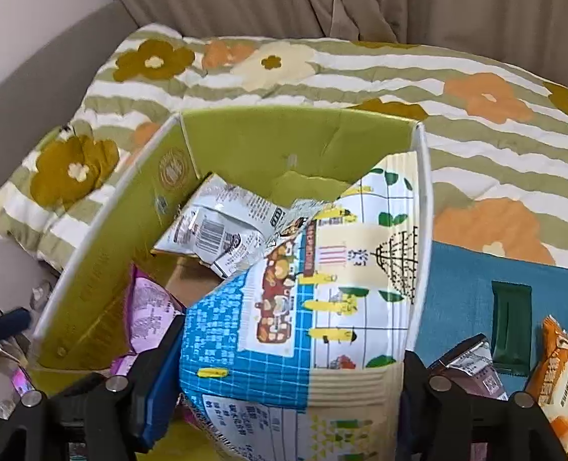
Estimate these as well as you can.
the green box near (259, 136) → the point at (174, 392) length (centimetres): 25.1
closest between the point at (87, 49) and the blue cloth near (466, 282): blue cloth near (466, 282)
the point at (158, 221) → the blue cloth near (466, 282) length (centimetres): 31.1
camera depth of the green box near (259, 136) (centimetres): 29.1
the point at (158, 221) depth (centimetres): 29.1
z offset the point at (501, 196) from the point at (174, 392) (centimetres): 41.8
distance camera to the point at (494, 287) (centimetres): 24.9
